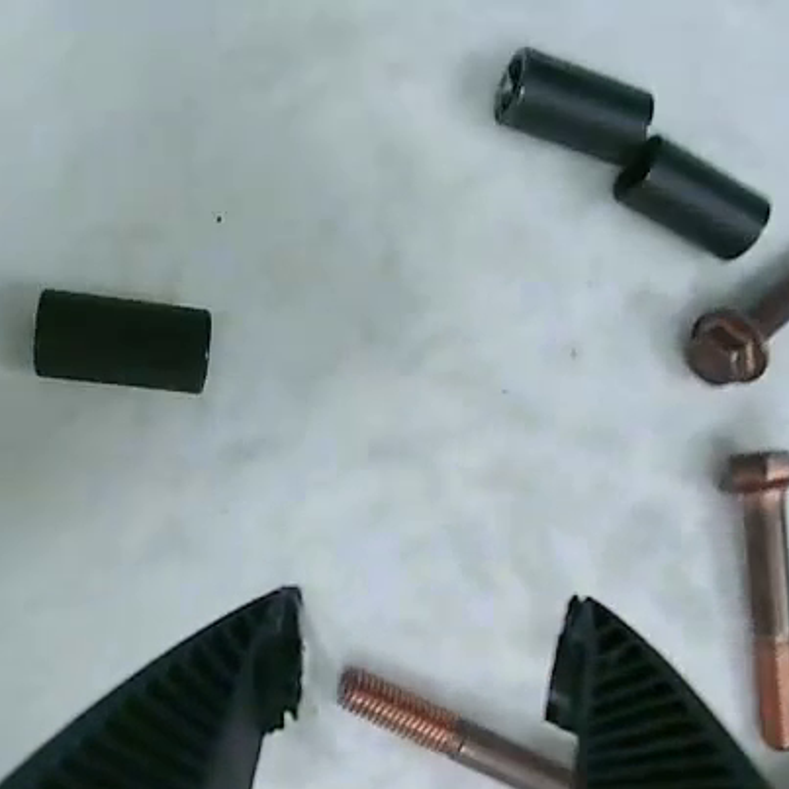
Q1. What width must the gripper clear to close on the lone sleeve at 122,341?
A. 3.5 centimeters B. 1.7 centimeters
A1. B.

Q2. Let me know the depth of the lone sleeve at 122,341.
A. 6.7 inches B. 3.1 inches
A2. A.

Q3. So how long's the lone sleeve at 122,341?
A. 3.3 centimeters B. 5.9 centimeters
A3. A.

